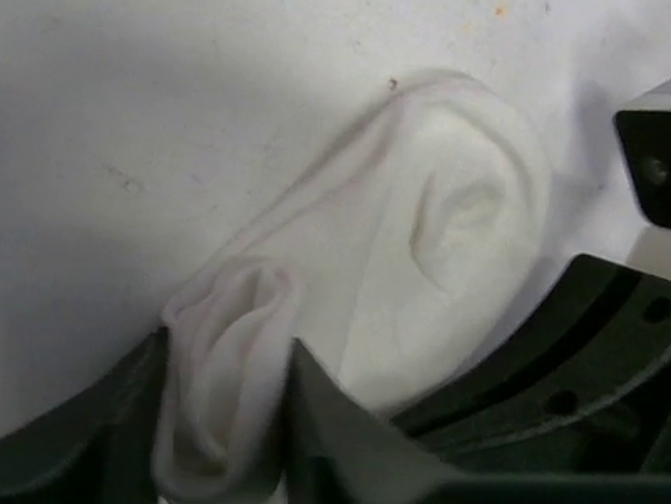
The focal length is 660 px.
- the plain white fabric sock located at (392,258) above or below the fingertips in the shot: above
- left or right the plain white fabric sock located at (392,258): right
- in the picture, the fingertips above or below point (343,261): below
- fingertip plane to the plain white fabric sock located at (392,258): 3.6 cm
